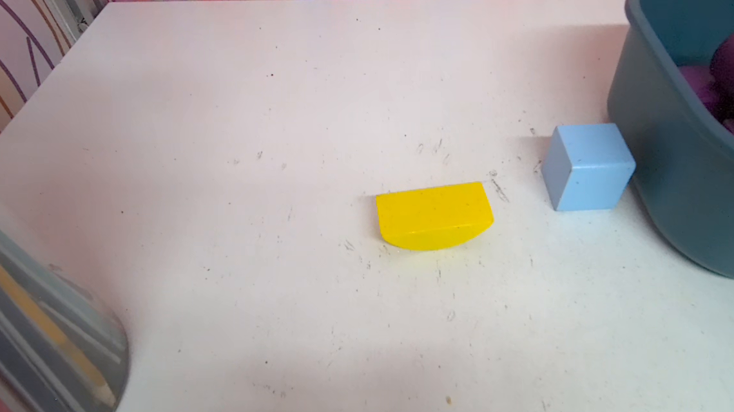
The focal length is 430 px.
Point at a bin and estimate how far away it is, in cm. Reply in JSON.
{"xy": [731, 215], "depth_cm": 16.6}
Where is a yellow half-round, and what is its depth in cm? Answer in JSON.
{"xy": [433, 215], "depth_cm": 20.2}
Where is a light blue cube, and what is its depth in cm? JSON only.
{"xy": [587, 165], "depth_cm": 19.8}
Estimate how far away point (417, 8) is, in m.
0.349
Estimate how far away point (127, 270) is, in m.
0.207
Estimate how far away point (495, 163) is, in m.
0.242
